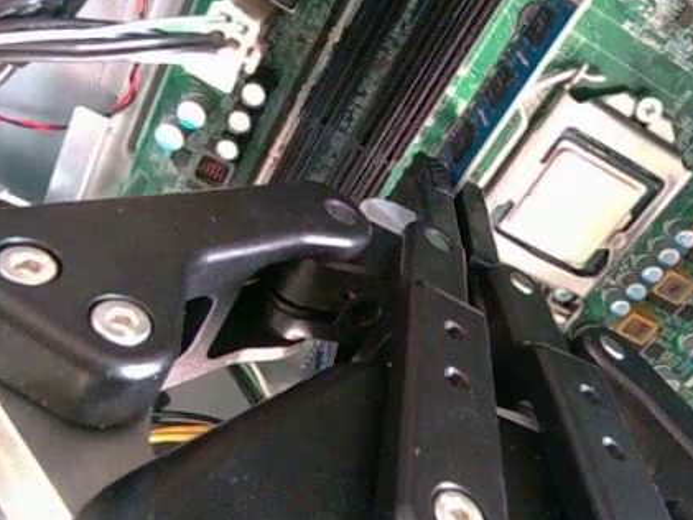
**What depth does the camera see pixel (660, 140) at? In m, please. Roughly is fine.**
0.17 m

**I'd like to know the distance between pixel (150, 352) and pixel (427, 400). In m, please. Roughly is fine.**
0.03 m

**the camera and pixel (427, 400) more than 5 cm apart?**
yes

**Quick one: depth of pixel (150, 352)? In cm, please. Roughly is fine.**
7 cm

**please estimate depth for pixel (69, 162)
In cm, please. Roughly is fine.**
20 cm

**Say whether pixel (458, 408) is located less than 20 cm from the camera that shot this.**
yes

